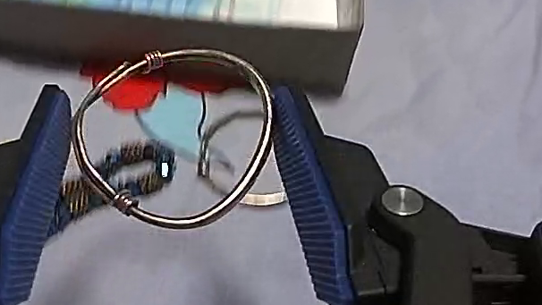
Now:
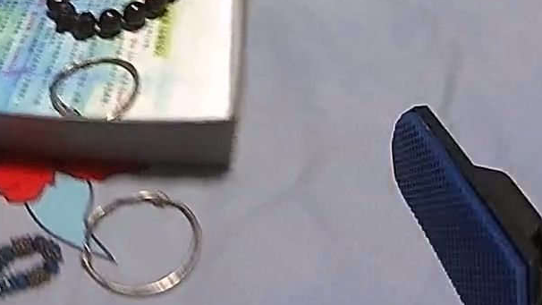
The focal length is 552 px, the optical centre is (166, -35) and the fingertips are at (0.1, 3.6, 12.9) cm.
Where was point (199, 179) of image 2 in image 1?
[314, 97]
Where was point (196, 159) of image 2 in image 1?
[313, 78]
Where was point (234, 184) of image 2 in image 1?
[348, 103]
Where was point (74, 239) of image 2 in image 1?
[188, 147]
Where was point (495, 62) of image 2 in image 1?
out of view
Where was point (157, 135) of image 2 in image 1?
[283, 43]
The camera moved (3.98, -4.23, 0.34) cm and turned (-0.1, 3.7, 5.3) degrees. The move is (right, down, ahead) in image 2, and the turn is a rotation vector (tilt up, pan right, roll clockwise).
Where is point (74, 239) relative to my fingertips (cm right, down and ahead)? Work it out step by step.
Same point in image 1: (188, 147)
Lens distortion: too large to triangulate
Depth by eye: about 20.5 cm
Right of the camera: about -3.8 cm
Down from the camera: about 11.3 cm
Offset = (right, down, depth) - fingertips = (-3.8, 11.3, 20.5) - (0.1, 3.6, 12.9) = (-3.9, 7.7, 7.6) cm
Would the fingertips close on that exact spot? no
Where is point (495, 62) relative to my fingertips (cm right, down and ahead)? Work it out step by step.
Same point in image 1: out of view, so can't triangulate
Depth by eye: about 26.1 cm
Right of the camera: about 18.1 cm
Down from the camera: about 5.3 cm
Offset = (right, down, depth) - fingertips = (18.1, 5.3, 26.1) - (0.1, 3.6, 12.9) = (18.0, 1.7, 13.2) cm
Would the fingertips close on that exact spot? no
